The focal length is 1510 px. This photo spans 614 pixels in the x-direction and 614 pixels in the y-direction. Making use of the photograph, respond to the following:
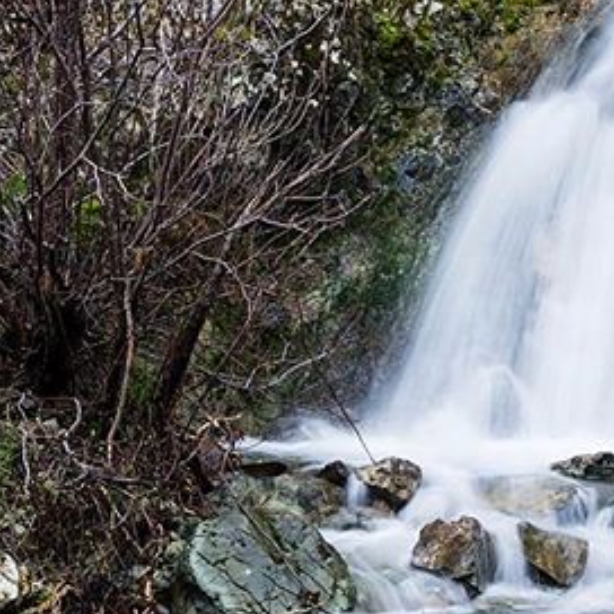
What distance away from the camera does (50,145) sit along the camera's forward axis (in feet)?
18.0

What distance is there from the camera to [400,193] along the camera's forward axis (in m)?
8.64

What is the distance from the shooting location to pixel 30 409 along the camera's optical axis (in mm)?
5955

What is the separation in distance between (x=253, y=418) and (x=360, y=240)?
55.0 inches

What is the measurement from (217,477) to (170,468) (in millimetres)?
310

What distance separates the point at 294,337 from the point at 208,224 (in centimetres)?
190

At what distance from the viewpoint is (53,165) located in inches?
219

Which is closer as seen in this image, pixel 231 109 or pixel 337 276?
pixel 231 109

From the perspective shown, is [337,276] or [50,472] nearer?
[50,472]

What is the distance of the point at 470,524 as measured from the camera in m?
6.17

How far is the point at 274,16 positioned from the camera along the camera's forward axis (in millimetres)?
7928

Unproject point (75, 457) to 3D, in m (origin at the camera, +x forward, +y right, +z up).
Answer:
(5.71, -0.84, -0.54)

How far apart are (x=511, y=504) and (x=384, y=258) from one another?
2.22 meters

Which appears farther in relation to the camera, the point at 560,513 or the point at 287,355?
the point at 287,355

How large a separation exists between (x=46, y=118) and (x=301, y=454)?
2.40m

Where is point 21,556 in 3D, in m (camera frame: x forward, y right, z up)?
(5.56, -1.00, -0.87)

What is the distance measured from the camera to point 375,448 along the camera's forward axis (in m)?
7.46

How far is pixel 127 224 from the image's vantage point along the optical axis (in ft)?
19.5

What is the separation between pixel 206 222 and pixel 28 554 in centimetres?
144

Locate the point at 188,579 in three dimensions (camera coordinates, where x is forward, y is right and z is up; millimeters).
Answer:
(5594, -416, -967)

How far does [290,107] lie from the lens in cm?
713
